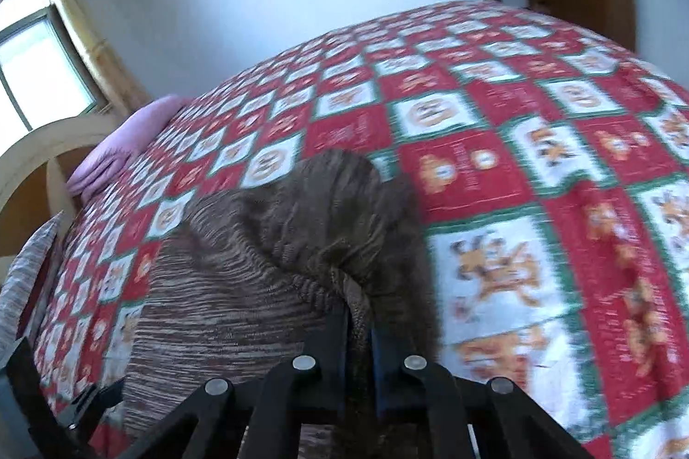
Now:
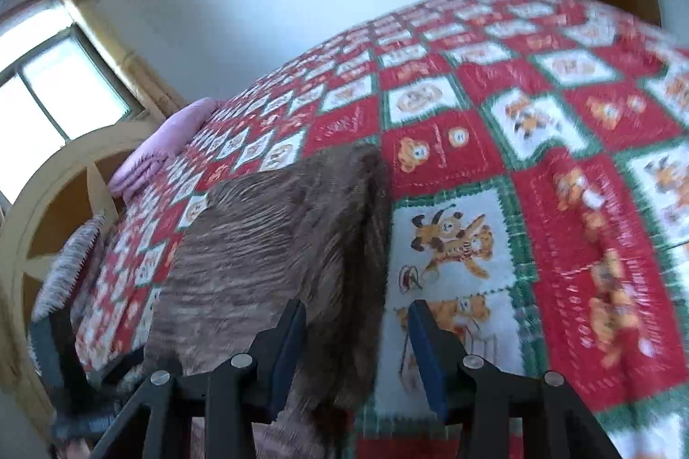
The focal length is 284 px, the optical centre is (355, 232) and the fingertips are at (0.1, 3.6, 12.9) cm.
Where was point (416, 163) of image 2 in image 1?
[441, 183]
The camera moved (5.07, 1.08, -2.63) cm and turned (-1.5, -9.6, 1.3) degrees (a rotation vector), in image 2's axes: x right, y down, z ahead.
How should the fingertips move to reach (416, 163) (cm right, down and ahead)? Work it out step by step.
In image 1: (441, 183)
Lens distortion: small
Without the rotation = (441, 183) rotated by (1.5, 9.6, -1.3) degrees = (496, 169)
Shift in x = 496 - 416 = 80 px
Pixels from centre = 496 - 355 = 141 px
Depth = (focal length * move right - pixels from centre * move ahead) / shift = (284 * 5.07 - 141 * (-2.63)) / 80 = (1439.88 - (-370.83)) / 80 = 1810.71 / 80 = 22.6 cm
Right of the camera ~ 5.0 cm
Down from the camera ~ -5.7 cm
From the fingertips = (right, down, depth) - fingertips = (5.0, -5.7, 22.6) - (0.1, 3.6, 12.9) = (4.9, -9.3, 9.7) cm
Between the fingers? no
